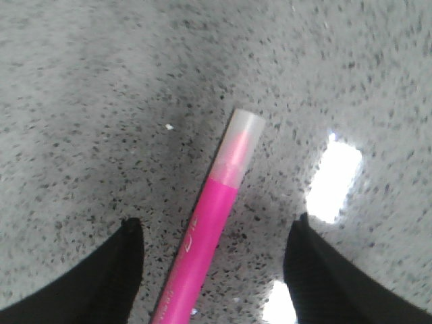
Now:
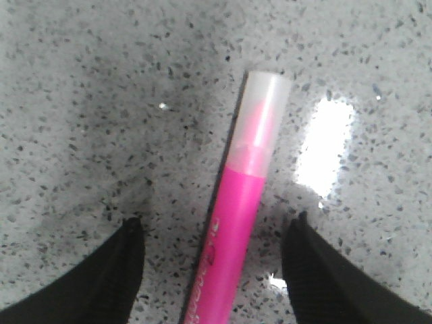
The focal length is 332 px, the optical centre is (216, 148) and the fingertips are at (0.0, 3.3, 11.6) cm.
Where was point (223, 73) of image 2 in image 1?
[217, 108]
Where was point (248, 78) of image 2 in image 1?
[234, 114]
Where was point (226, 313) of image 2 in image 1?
[195, 294]
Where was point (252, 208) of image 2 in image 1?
[224, 212]
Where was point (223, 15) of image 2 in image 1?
[222, 67]
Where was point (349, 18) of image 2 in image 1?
[315, 80]
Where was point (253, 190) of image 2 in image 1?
[226, 197]
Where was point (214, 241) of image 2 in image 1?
[192, 235]
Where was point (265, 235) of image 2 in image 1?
[234, 235]
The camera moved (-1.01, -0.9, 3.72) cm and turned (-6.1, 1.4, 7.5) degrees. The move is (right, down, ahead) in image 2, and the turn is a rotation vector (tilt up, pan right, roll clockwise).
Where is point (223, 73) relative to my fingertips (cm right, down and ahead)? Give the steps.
Same point in image 1: (217, 108)
Lens distortion: small
Corrected for the turn = (217, 108) rotated by (6.1, -1.4, -7.5) degrees = (201, 72)
Shift in x = 201 − 223 = -22 px
Pixels from centre = 201 − 216 = -15 px
Depth = (focal length × move right − pixels from centre × move ahead) / shift = (332 × (-1.01) − (-15) × 3.72) / (-22) = (-335.32 − (-55.8)) / (-22) = -279.52 / (-22) = 12.7 cm
Right of the camera = (x − centre x) × depth / focal length = (223 − 216) × 12.7 / 332 = 0.3 cm
Down from the camera = (y − centre y) × depth / focal length = (73 − 148) × 12.7 / 332 = -2.9 cm
Offset = (right, down, depth) − fingertips = (0.3, -2.9, 12.7) − (0.0, 3.3, 11.6) = (0.3, -6.2, 1.1) cm
Between the fingers? no
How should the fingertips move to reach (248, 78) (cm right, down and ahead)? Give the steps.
Same point in image 1: (234, 114)
Lens distortion: small
Corrected for the turn = (234, 114) rotated by (6.1, -1.4, -7.5) degrees = (219, 76)
Shift in x = 219 − 248 = -29 px
Pixels from centre = 219 − 216 = 3 px
Depth = (focal length × move right − pixels from centre × move ahead) / shift = (332 × (-1.01) − 3 × 3.72) / (-29) = (-335.32 − 11.16) / (-29) = -346.48 / (-29) = 11.9 cm
Right of the camera = (x − centre x) × depth / focal length = (248 − 216) × 11.9 / 332 = 1.1 cm
Down from the camera = (y − centre y) × depth / focal length = (78 − 148) × 11.9 / 332 = -2.5 cm
Offset = (right, down, depth) − fingertips = (1.1, -2.5, 11.9) − (0.0, 3.3, 11.6) = (1.1, -5.8, 0.3) cm
Between the fingers? no
